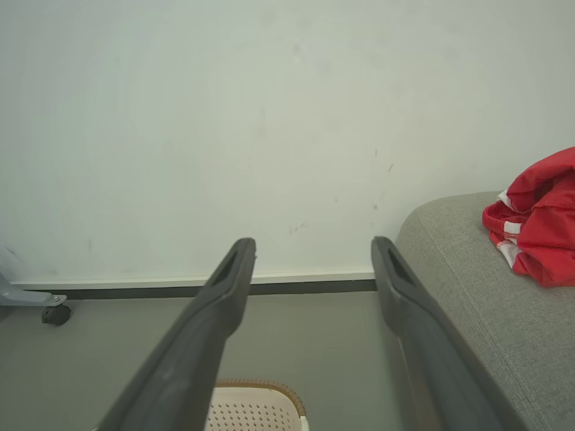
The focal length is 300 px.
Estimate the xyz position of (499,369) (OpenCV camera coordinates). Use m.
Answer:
(0.191, 0.139, 0.225)

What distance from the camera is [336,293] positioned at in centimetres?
76.5

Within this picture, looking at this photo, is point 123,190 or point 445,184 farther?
point 123,190

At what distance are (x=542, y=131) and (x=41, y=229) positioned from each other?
1.219 meters

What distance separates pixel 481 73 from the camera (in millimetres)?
512

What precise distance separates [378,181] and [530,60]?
1.168 ft

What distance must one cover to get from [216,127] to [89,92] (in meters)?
0.267

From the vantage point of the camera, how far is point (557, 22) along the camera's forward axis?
454 mm

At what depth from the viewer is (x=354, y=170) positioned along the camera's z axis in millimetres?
628

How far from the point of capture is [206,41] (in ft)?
1.883

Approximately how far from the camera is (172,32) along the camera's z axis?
576mm

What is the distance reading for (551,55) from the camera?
18.75 inches

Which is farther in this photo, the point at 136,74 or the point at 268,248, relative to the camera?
the point at 268,248

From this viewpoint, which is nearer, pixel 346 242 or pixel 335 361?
pixel 335 361

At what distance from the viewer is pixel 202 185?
69.7 cm

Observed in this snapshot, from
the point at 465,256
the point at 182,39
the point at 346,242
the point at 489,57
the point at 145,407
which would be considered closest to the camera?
the point at 145,407

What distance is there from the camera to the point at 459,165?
1.925 feet

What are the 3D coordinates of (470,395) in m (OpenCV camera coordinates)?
(0.035, 0.035, 0.048)

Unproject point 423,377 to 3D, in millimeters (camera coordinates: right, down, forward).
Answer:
(30, 36, 58)

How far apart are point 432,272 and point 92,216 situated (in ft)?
2.625

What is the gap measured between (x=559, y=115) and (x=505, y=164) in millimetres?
133

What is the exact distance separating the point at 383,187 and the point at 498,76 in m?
0.299

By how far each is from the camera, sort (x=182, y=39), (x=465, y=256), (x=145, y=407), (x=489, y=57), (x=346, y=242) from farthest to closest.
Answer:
(x=346, y=242), (x=182, y=39), (x=489, y=57), (x=465, y=256), (x=145, y=407)
